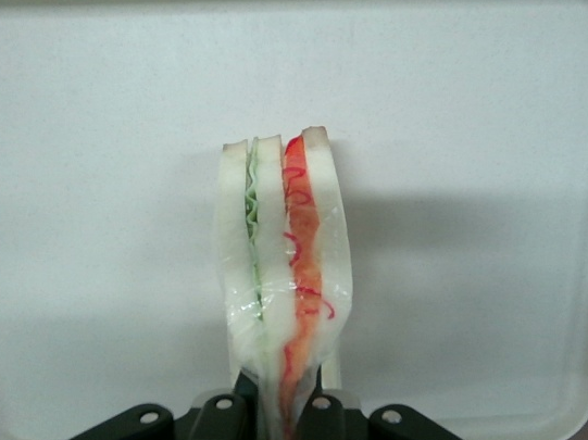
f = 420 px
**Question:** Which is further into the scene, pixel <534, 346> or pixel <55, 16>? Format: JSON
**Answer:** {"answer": "pixel <534, 346>"}

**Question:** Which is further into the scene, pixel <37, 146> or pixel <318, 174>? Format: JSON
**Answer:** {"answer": "pixel <37, 146>"}

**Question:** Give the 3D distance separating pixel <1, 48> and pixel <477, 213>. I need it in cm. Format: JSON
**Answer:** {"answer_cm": 25.4}

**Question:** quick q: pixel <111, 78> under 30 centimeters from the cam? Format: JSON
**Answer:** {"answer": true}

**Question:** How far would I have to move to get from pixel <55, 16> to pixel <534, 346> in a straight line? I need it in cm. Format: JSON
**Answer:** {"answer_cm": 31.3}

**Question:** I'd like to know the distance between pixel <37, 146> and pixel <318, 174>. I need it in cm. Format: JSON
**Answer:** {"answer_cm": 15.6}

